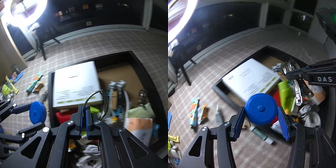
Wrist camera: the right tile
In this image, the depth of the green bottle at (285, 92) is roughly 189 mm.
Width-wise, the round blue tape measure at (261, 109) comes in at 46 mm.
The green bottle at (285, 92) lies at a distance from the snack packet at (202, 114) of about 252 mm.
In terms of distance to the camera, between the small green-and-white tube at (261, 134) and the round blue tape measure at (261, 109) the larger belongs to the small green-and-white tube.
